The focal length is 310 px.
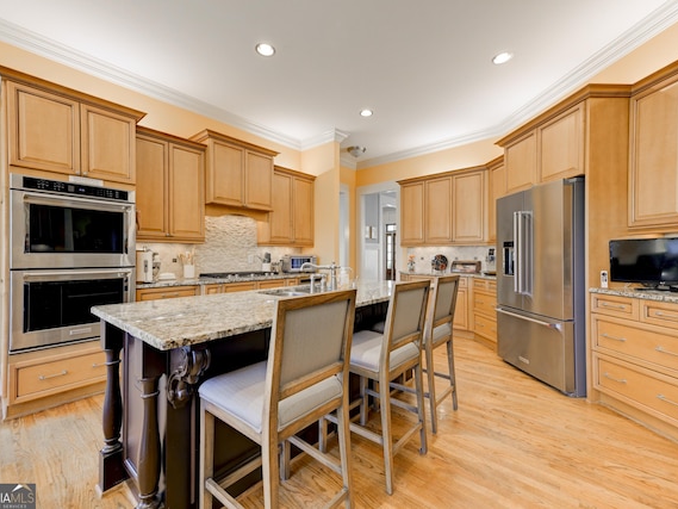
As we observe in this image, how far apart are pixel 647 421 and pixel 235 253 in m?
4.36

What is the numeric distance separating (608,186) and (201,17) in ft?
11.6

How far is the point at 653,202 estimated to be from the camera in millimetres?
2336

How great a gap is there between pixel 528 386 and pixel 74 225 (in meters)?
4.07

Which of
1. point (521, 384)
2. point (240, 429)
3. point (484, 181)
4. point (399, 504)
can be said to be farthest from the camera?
point (484, 181)

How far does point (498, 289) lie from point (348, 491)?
9.35 ft

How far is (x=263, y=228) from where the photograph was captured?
4.53 metres

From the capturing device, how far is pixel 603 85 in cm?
245

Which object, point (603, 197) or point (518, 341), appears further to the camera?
point (518, 341)

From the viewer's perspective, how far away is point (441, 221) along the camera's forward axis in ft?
16.0

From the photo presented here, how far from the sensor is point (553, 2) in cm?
228

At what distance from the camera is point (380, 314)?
2.44 metres

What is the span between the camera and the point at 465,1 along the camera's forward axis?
7.51ft

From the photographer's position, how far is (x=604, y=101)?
8.09 ft

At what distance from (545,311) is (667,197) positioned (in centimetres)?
120

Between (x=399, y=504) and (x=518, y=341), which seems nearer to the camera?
(x=399, y=504)

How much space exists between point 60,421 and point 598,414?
3.95m

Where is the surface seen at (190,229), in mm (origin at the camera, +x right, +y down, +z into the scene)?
(-1696, -286, 3532)

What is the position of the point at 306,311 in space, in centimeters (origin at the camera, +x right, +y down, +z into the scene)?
(-11, 20, 106)

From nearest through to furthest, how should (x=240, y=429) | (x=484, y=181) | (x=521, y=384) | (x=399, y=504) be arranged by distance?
(x=240, y=429), (x=399, y=504), (x=521, y=384), (x=484, y=181)

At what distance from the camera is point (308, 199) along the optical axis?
494 cm

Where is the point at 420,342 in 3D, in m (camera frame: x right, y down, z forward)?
(0.51, 0.55, 1.92)
